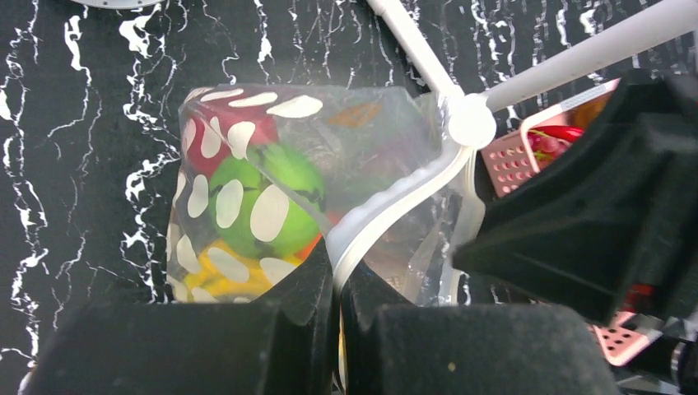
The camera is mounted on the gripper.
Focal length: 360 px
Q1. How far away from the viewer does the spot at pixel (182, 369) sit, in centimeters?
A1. Around 3.0cm.

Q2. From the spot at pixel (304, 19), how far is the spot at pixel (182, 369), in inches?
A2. Roughly 16.9in in a straight line.

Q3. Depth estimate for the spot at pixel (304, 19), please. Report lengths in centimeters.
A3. It's roughly 39.8cm from the lens.

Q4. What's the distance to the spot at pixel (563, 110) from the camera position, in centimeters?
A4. The camera is 39.1cm from the spot at pixel (563, 110).

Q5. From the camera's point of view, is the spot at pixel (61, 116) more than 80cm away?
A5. no

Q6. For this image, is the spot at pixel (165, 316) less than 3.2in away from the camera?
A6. yes

